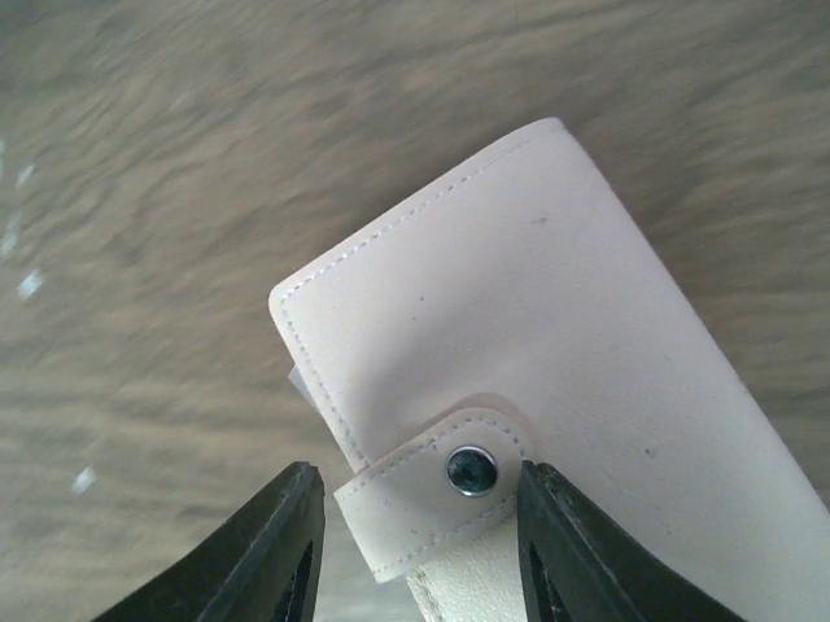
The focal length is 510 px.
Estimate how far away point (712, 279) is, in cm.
9.9
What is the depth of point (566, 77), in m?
0.109
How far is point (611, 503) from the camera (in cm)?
8.9
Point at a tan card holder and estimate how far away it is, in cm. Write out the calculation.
Location: (519, 298)
Opposite edges: (372, 573), (715, 345)
Span in the image = √((715 - 372)² + (573 - 345)²) = 412 px
Actual span ≈ 7.8 cm
Depth = focal length × actual span / span in the image = 510 × 7.8 / 412 = 9.7 cm
